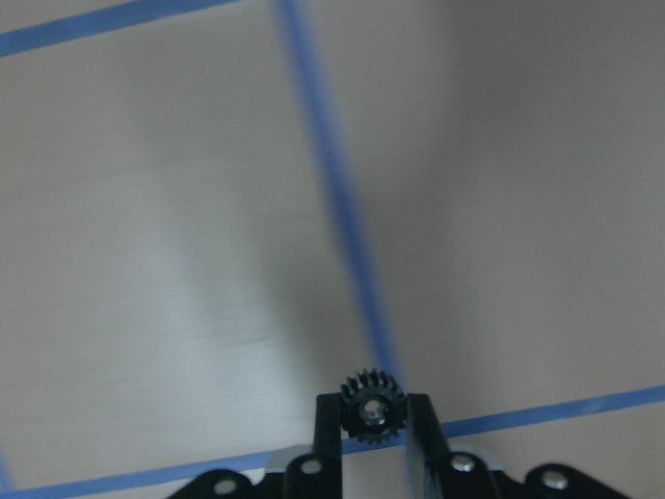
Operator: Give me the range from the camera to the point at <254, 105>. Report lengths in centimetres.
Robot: 23.6 cm
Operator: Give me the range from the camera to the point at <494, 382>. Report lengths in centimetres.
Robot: 26.7 cm
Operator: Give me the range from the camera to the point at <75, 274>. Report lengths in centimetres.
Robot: 25.8 cm
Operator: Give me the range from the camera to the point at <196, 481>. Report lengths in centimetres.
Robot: 10.6 cm
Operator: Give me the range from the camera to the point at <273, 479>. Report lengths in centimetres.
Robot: 10.7 cm
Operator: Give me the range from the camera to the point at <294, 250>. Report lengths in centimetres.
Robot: 25.2 cm
